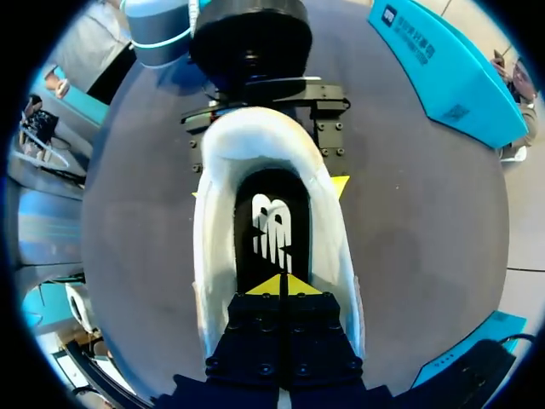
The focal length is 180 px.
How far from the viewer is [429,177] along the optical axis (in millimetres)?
174

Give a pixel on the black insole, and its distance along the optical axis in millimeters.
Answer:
[271,225], 132 millimeters

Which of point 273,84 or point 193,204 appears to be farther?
point 193,204

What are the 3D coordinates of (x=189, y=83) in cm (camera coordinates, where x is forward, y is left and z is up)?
(20.0, 14.9, 19.9)

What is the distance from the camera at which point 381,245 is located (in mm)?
167

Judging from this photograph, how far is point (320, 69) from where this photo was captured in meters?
0.20

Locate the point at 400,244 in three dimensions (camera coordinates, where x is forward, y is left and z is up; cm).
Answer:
(16.7, -12.9, -3.9)

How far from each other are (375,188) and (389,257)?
0.08 m

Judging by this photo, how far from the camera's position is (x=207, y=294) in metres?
0.09

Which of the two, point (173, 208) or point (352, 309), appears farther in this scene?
point (173, 208)

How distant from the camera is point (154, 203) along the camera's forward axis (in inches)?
7.04

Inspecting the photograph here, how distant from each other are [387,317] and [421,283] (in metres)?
0.06

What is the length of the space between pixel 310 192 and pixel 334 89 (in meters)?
0.08

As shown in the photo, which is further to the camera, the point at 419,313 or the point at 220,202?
the point at 419,313

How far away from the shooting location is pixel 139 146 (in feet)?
0.62

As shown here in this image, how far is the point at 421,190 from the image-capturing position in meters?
0.17

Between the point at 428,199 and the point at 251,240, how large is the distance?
212mm

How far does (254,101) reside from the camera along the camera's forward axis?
0.369ft
